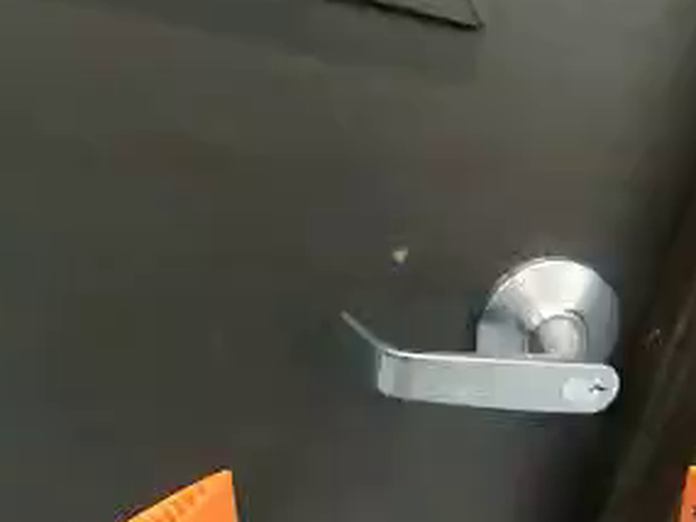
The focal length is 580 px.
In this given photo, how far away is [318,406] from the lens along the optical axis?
338 millimetres

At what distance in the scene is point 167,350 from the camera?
328 mm

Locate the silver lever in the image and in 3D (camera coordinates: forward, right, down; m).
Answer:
[489,384], at (0.264, 0.066, 0.058)

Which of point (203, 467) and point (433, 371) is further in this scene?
point (203, 467)

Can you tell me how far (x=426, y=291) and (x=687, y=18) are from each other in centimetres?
19.1

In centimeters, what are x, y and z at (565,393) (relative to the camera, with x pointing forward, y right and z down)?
(26.3, 10.4, 6.4)

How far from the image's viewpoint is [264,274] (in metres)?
0.32

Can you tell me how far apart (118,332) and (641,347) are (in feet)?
0.96

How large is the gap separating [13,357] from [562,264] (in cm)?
29.3

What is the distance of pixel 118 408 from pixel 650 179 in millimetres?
319

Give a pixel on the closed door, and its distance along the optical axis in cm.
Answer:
(13, 281), 31.7 cm

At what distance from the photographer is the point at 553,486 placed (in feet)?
1.17

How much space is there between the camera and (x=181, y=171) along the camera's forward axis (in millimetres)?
303

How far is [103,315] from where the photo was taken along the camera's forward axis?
0.32m

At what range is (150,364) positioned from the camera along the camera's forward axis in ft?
1.08

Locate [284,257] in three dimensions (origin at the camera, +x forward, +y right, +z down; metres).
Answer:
(0.315, -0.032, 0.000)

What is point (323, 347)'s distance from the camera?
12.90 inches
